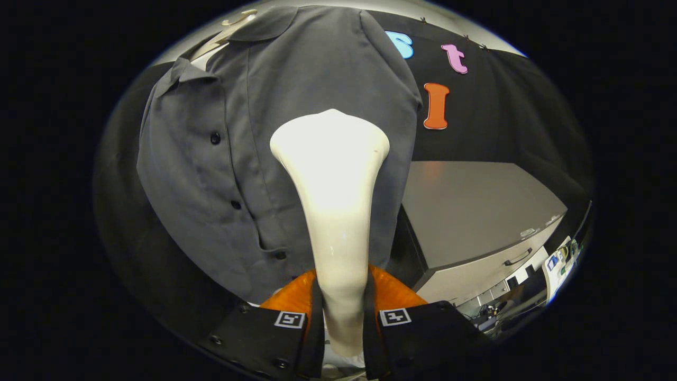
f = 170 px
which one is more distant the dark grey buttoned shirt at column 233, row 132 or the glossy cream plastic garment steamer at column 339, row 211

Of the dark grey buttoned shirt at column 233, row 132 and the glossy cream plastic garment steamer at column 339, row 211, the camera is farther from the dark grey buttoned shirt.

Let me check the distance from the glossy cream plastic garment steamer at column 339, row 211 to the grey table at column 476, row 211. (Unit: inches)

Measured in 3D, the distance from the glossy cream plastic garment steamer at column 339, row 211 to the grey table at column 476, row 211 is 10.6 in.

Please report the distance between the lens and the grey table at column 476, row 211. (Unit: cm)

From the viewpoint of this photo, the grey table at column 476, row 211 is 23.6 cm away.

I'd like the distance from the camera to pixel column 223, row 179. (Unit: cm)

From where the picture was taken, pixel column 223, row 179 is about 18.4 cm away.

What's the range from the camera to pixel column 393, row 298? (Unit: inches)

Looking through the camera, pixel column 393, row 298 is about 3.4 in away.

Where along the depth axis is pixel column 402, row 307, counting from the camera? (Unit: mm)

Pixel column 402, row 307 lies at roughly 75 mm from the camera.

